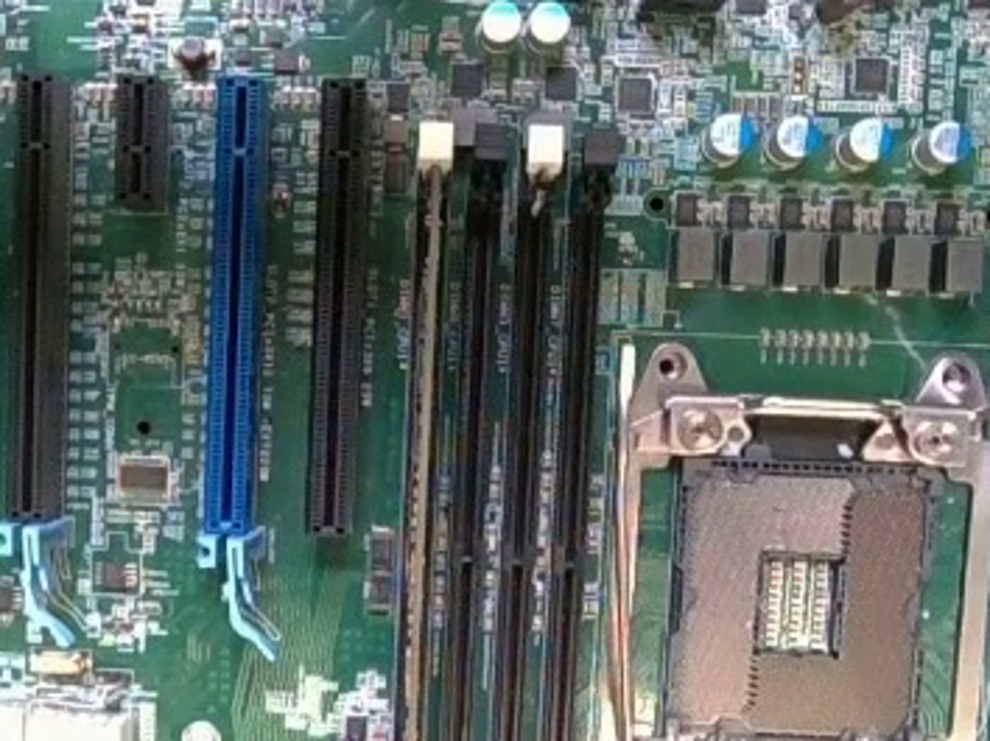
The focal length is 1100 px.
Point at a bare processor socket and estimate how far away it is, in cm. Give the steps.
Location: (801, 599)
Endpoints: (676, 596), (919, 613)
Apparent size = sqrt((919 - 676)^2 + (613 - 596)^2) = 244 px
Real size: about 4.9 cm
Distance from the camera = focal length * real size / apparent size = 1100 * 4.9 / 244 = 22.1 cm
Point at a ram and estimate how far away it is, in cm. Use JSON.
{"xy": [418, 487], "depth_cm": 22.4}
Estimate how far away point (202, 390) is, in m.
0.229
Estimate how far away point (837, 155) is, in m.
0.217
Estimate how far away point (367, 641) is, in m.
0.230
